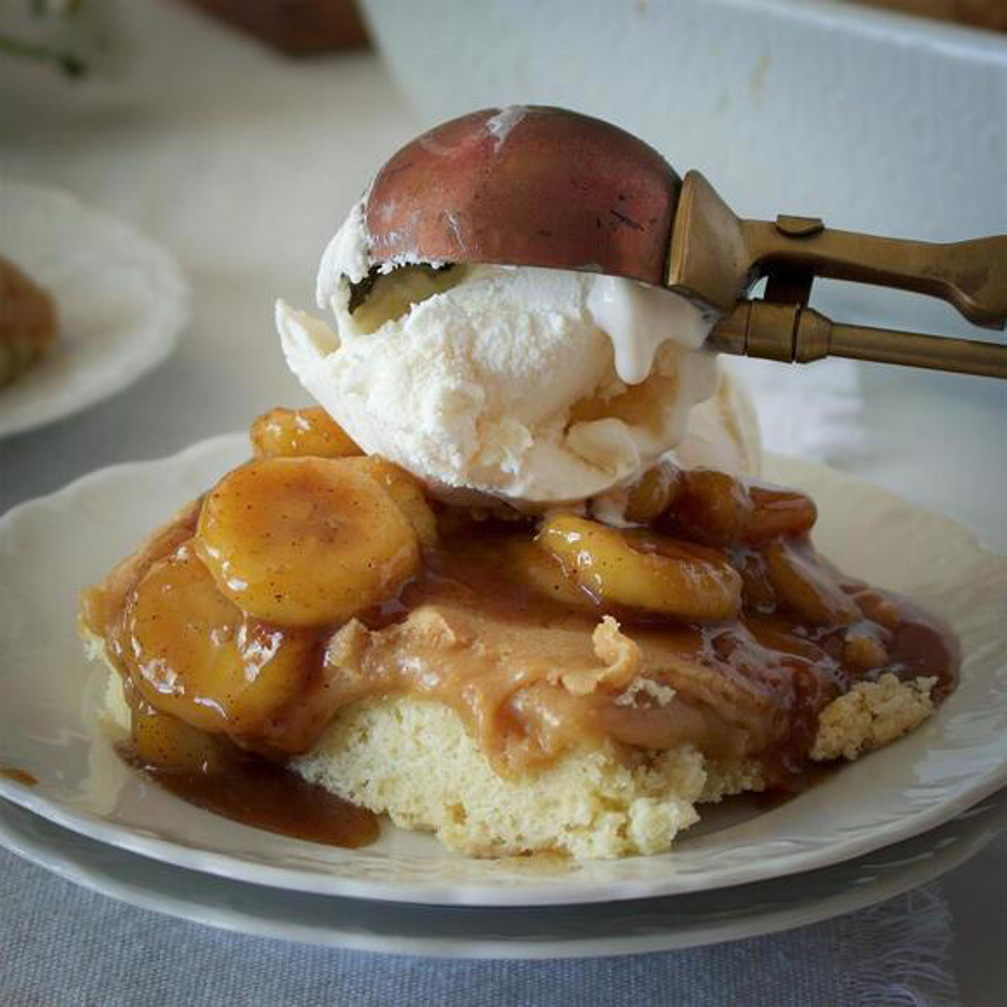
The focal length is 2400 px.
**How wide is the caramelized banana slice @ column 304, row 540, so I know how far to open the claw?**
Around 0.036 meters

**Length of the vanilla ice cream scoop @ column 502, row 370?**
Around 0.073 meters

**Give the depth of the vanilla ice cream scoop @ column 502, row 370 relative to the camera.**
Around 0.390 meters

